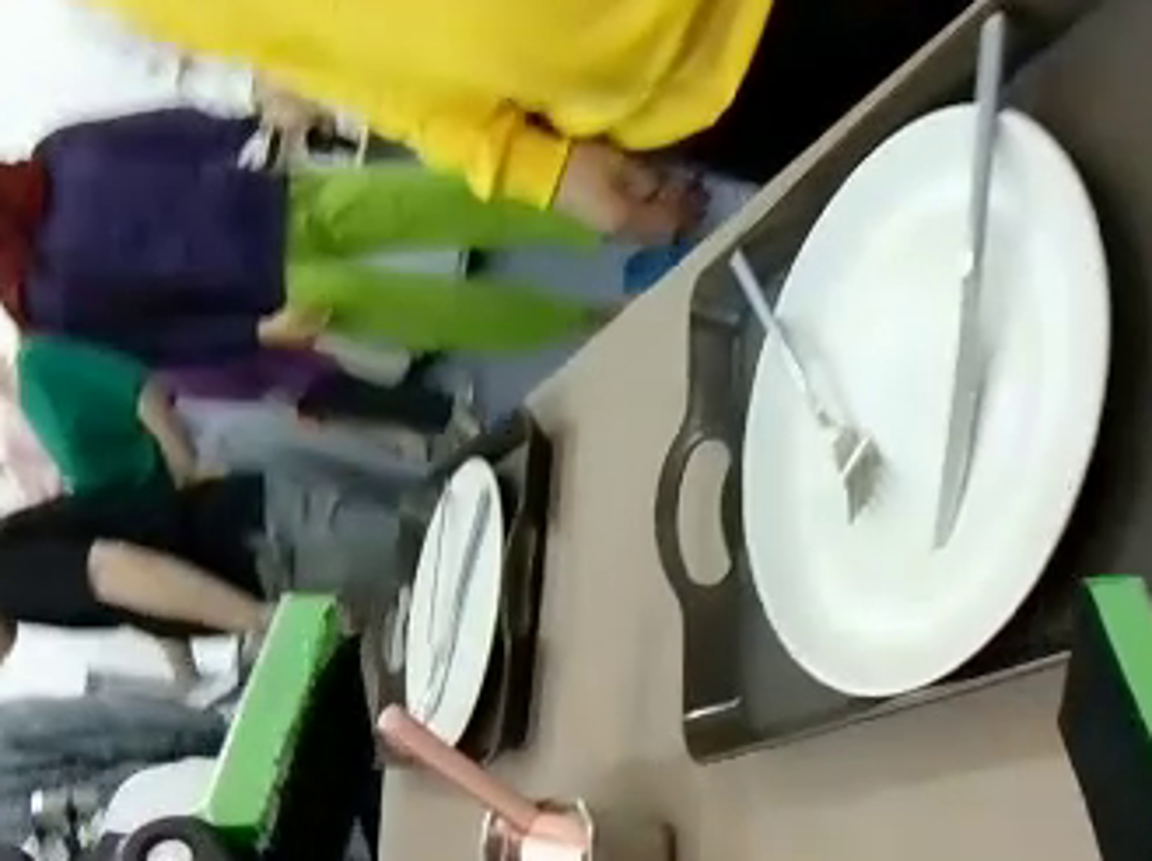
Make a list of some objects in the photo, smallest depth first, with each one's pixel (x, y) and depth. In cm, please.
silver knife: [971, 358], 53.3 cm
white plate: [870, 603], 55.1 cm
silver fork: [856, 460], 58.9 cm
white plate: [449, 628], 105.9 cm

